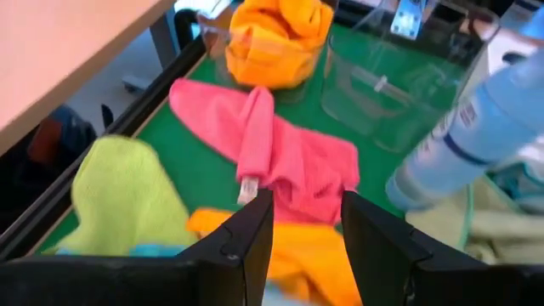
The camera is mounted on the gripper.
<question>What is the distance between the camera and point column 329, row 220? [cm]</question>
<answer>29.9 centimetres</answer>
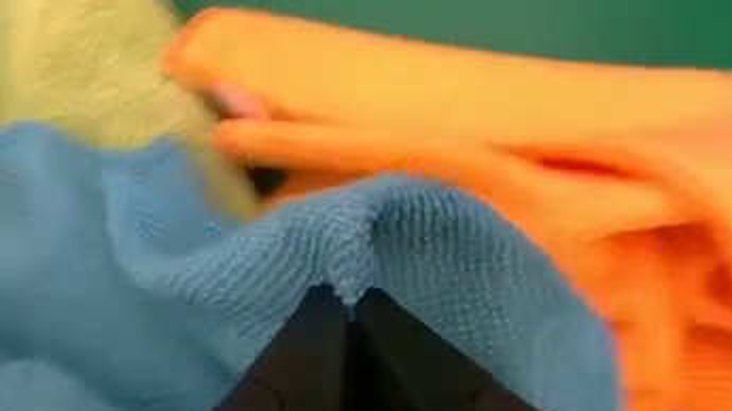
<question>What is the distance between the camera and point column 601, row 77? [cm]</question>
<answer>18.1 centimetres</answer>
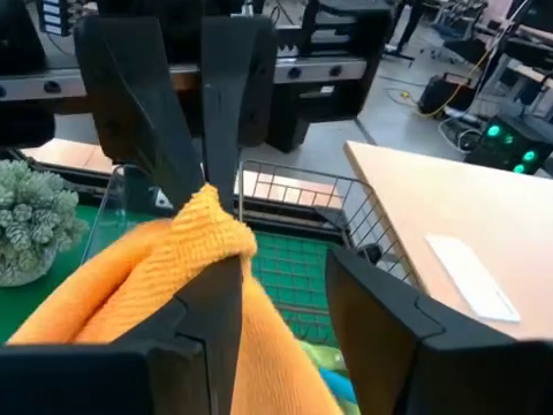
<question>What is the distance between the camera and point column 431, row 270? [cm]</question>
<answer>67.2 centimetres</answer>
